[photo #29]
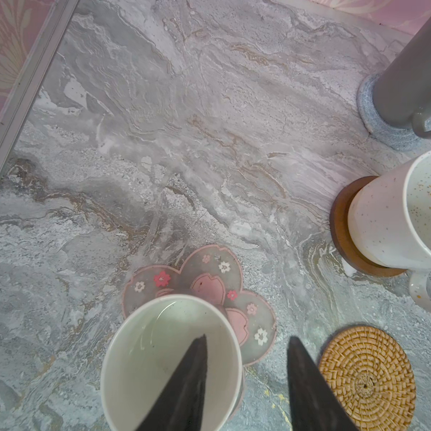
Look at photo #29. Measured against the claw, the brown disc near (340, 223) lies right.
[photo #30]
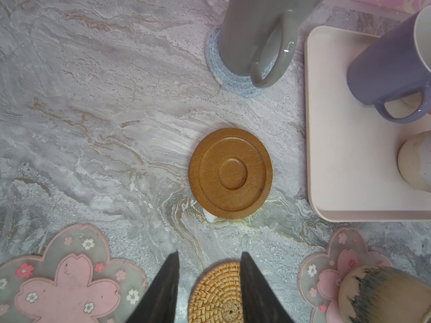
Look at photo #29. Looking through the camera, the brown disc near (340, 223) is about 271 millimetres away.
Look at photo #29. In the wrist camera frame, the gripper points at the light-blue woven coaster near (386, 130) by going up.
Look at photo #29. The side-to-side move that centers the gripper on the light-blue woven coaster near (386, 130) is 182 millimetres to the right.
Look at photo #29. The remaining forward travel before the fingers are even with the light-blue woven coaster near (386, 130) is 256 millimetres.
